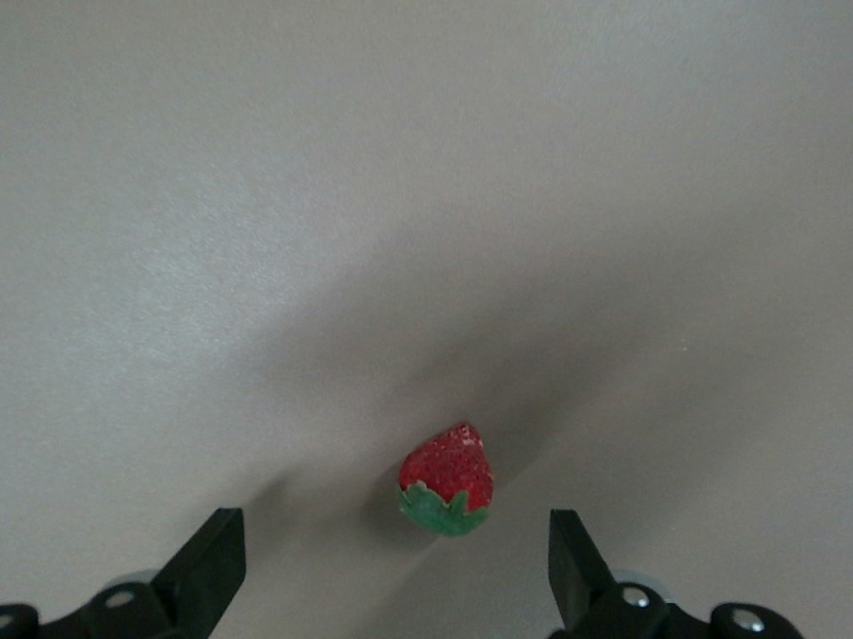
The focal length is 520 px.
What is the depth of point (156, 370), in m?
0.171
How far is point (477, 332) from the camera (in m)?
0.188
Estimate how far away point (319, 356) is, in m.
0.179
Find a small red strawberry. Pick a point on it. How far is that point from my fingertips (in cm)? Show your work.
Where the fingertips would meet: pixel (398, 520), depth ≈ 16.4 cm
Small red strawberry: pixel (447, 479), depth ≈ 16.5 cm
Forward = object depth − fingertip depth = 16.5 − 16.4 = 0.1 cm
Right of the fingertips ≈ 1.6 cm
Down from the fingertips ≈ -1.3 cm
Straight-line distance = √(forward² + right² + down²) = √(0.1² + 1.6² + (-1.3)²) = 2.1 cm
